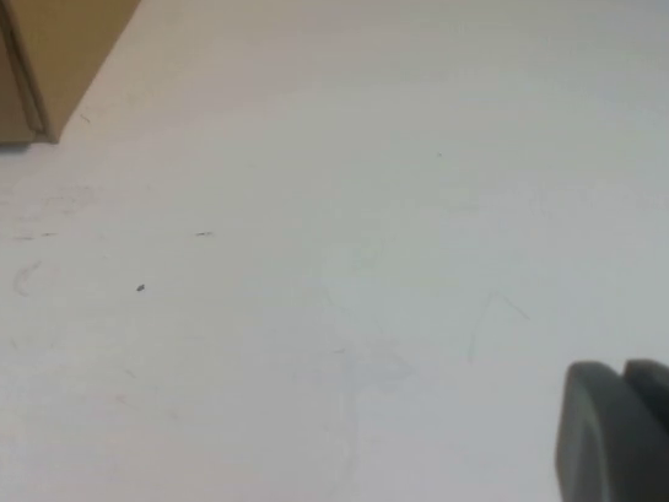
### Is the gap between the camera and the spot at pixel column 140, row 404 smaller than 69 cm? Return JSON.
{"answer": true}

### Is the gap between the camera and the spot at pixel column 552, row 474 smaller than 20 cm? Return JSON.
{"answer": false}

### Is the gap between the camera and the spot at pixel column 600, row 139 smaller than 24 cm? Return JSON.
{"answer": false}

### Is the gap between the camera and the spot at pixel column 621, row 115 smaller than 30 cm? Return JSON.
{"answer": false}

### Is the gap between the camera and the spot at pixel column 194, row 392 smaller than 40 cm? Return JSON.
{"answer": true}

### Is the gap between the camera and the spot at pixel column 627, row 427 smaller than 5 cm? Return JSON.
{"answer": false}

